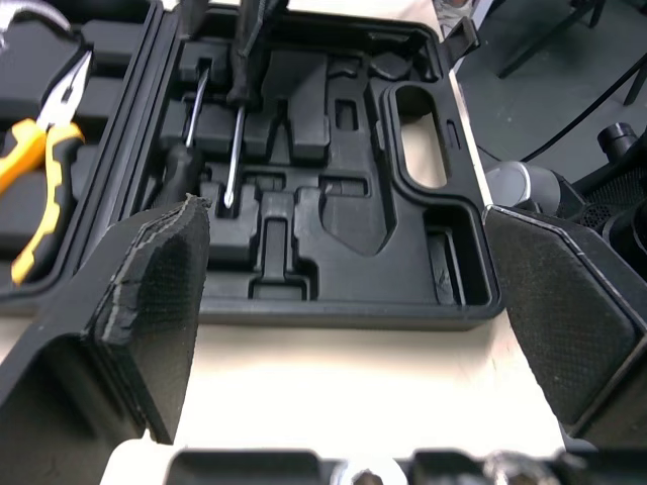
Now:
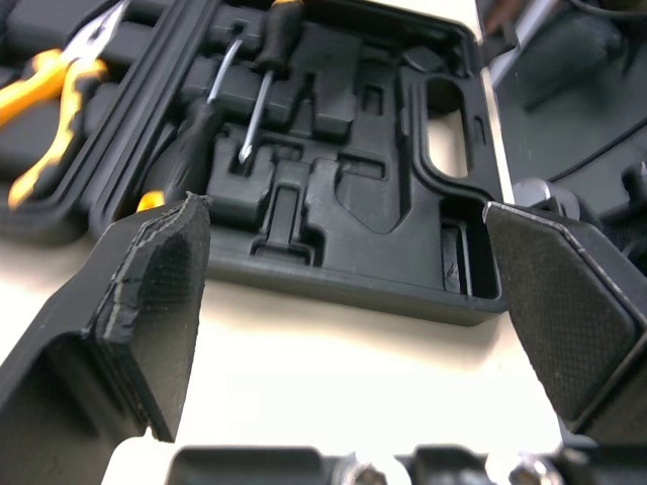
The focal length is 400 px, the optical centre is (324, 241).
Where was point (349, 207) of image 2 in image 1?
[336, 231]
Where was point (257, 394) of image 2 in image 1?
[273, 429]
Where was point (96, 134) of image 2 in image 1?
[84, 199]
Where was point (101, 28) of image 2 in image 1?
[71, 88]
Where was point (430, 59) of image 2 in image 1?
[397, 65]
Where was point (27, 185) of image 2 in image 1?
[27, 261]
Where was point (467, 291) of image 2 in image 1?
[460, 296]
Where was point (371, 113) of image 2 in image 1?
[346, 129]
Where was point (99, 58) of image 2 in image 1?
[73, 121]
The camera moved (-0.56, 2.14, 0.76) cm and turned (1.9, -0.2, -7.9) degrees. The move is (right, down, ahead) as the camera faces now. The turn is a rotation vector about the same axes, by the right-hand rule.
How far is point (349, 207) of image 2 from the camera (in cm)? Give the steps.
Match in image 1: (336, 231)
Lens distortion: small
Corrected for the turn = (336, 231) rotated by (-1.9, 0.2, 7.9) degrees = (338, 246)
Shift in y = 246 - 207 = 39 px
Pixels from centre = 246 - 241 = 5 px
Depth = (focal length * move down - pixels from centre * move ahead) / shift = (400 * 2.14 - 5 * 0.76) / 39 = (856 - 3.8) / 39 = 852.2 / 39 = 21.9 cm
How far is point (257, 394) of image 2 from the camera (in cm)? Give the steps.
Match in image 1: (273, 429)
Lens distortion: small
Corrected for the turn = (273, 429) rotated by (-1.9, 0.2, 7.9) degrees = (247, 436)
Shift in y = 436 - 394 = 42 px
Pixels from centre = 436 - 241 = 195 px
Depth = (focal length * move down - pixels from centre * move ahead) / shift = (400 * 2.14 - 195 * 0.76) / 42 = (856 - 148.2) / 42 = 707.8 / 42 = 16.9 cm
